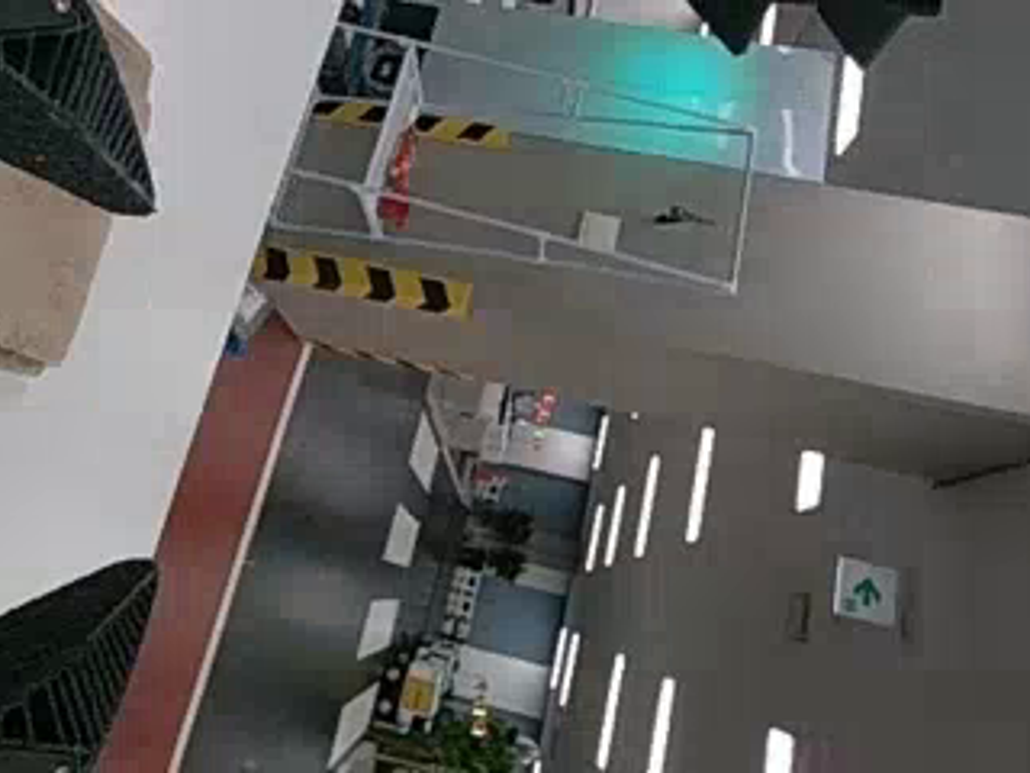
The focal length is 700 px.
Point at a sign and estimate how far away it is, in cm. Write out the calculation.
Location: (864, 591)
Opposite edges: (835, 592), (896, 592)
Span in pixels = 896 - 835 = 61 px
Real span ≈ 23.7 cm
Distance from the camera = focal length × real span / span in pixels = 700 × 23.7 / 61 = 272.0 cm
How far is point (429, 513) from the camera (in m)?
8.787
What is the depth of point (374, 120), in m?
2.534
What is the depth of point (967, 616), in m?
2.449
